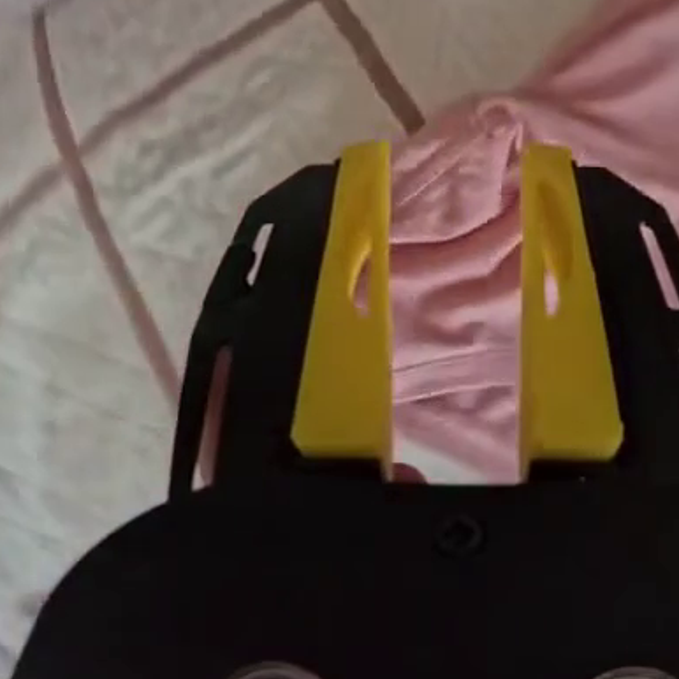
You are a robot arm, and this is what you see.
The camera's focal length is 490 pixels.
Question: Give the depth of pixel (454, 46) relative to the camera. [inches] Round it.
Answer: About 9in

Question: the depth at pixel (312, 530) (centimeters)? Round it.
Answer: About 6cm

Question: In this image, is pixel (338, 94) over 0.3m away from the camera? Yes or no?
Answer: No

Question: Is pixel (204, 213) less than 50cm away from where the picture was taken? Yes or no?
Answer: Yes

